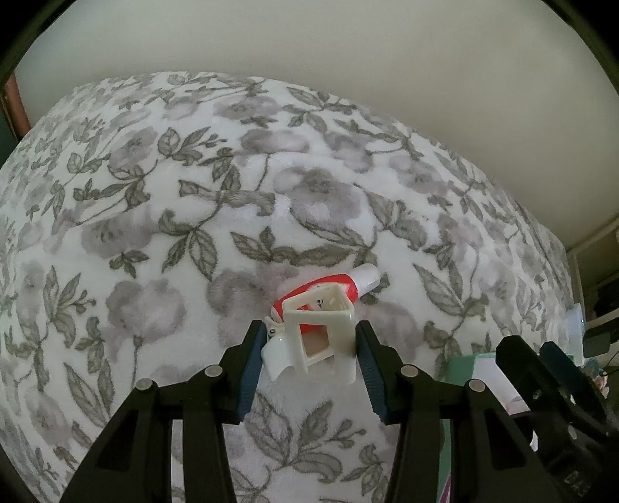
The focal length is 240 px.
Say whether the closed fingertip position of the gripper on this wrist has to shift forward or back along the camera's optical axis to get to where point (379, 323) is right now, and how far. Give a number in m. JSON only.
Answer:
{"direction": "forward", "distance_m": 0.028}

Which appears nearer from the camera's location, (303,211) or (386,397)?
(386,397)

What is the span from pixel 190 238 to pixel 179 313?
0.178 feet

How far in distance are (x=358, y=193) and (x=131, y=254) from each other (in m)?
0.18

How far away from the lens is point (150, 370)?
11.8 cm

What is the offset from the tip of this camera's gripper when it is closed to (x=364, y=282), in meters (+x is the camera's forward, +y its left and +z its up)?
(0.022, -0.037, 0.024)

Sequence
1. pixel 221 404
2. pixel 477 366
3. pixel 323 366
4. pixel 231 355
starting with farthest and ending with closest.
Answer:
pixel 477 366
pixel 323 366
pixel 231 355
pixel 221 404

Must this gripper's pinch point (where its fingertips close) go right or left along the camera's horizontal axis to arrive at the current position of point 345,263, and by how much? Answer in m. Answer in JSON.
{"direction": "right", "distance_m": 0.027}

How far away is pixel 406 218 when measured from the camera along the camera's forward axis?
0.594 feet

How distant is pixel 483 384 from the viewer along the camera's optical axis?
0.201 feet

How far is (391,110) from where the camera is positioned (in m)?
0.29

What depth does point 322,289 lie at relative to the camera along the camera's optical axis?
12.5 cm

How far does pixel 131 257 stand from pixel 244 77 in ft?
0.96

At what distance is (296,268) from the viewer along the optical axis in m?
0.16

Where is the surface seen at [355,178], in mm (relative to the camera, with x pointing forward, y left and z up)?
(205, -43, 80)

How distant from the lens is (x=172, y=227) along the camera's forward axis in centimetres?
15.1

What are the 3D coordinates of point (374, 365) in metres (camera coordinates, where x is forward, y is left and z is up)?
(0.084, -0.025, -0.038)

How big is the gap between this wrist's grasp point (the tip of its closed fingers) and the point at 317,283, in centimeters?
2.9

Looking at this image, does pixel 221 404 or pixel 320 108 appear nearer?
pixel 221 404

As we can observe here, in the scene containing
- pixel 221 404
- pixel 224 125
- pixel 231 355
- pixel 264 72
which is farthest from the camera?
pixel 264 72

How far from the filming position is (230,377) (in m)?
0.08

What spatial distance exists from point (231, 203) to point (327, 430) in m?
0.17

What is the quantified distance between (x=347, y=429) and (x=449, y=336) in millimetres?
110

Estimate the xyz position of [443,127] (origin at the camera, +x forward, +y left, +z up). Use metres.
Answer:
(0.279, -0.209, 0.215)

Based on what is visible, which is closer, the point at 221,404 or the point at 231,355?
the point at 221,404

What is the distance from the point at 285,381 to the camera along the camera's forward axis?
13.4cm

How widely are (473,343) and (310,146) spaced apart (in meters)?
0.24
